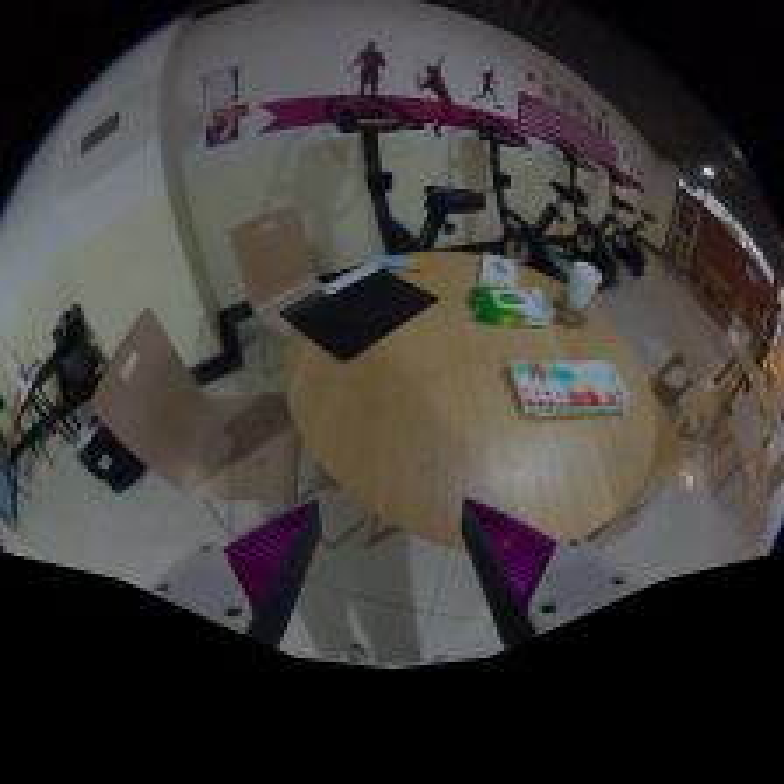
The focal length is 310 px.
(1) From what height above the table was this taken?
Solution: The camera is at 40.8 cm.
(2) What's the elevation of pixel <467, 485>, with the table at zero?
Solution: It's 0.0 cm up.
